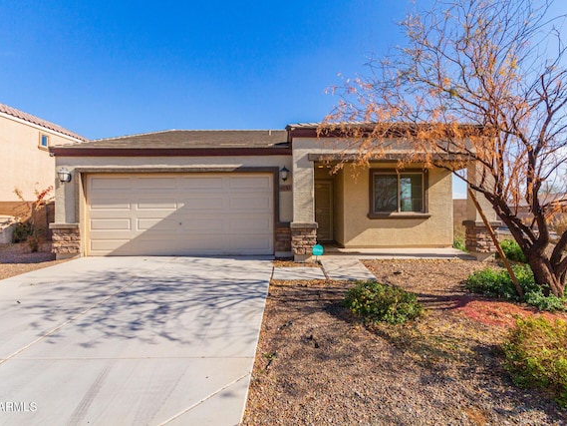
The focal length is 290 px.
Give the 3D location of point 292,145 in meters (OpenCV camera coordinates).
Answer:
(0.24, -1.79, 7.60)

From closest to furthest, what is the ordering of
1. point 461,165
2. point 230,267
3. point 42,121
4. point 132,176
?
point 461,165
point 230,267
point 132,176
point 42,121

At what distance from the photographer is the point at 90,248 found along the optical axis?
329 inches

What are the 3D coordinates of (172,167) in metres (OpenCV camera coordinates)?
(-3.13, -1.30, 8.19)

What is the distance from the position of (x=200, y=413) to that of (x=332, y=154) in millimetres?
6359

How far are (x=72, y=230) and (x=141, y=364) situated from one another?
687cm

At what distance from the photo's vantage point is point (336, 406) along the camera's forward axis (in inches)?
86.7

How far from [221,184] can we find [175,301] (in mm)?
4448

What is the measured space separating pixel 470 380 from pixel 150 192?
27.0 ft

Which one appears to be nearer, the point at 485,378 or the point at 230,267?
the point at 485,378

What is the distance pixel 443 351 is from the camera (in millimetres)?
2935

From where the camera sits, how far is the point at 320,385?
8.05ft

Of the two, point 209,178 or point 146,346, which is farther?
point 209,178

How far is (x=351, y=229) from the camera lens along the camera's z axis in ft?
30.1

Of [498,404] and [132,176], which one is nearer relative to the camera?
[498,404]

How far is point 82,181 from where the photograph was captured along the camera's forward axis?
817cm

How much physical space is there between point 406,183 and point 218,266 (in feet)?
20.7

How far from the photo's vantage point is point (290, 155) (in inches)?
324

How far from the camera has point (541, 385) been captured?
231 cm

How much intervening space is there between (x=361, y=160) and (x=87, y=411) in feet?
16.6

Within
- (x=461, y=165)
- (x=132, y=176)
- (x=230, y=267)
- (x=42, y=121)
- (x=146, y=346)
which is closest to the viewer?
(x=146, y=346)

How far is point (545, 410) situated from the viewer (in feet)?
6.96

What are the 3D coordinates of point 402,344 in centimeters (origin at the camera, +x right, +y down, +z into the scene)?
(127, 141, 308)
